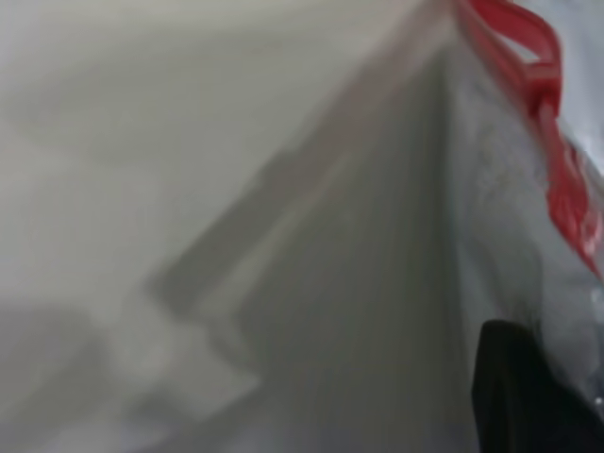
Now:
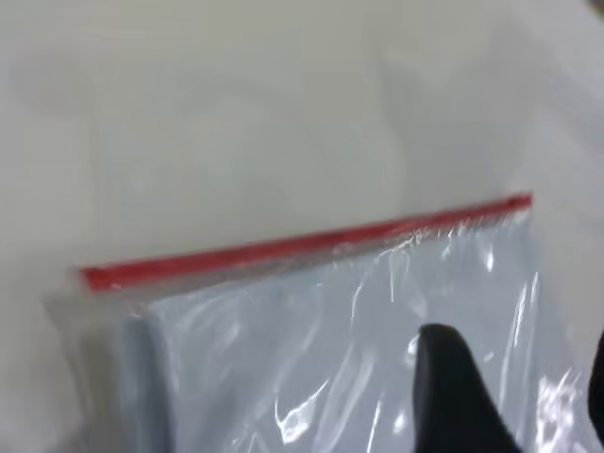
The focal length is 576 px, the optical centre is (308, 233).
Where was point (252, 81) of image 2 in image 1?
out of view
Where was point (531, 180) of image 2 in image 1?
out of view
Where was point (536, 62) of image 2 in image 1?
out of view
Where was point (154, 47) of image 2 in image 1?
out of view
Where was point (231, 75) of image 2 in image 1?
out of view
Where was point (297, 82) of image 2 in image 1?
out of view
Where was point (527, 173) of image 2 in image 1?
out of view
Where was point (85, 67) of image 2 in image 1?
out of view
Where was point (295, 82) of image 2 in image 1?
out of view
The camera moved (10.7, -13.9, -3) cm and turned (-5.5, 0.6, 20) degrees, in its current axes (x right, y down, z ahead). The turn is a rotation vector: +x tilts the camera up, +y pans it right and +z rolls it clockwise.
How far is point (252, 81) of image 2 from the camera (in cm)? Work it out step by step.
Same point in image 1: out of view, so can't triangulate
Depth ≈ 33.8 cm
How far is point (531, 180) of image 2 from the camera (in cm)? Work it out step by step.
Same point in image 1: out of view, so can't triangulate
Depth ≈ 45.9 cm
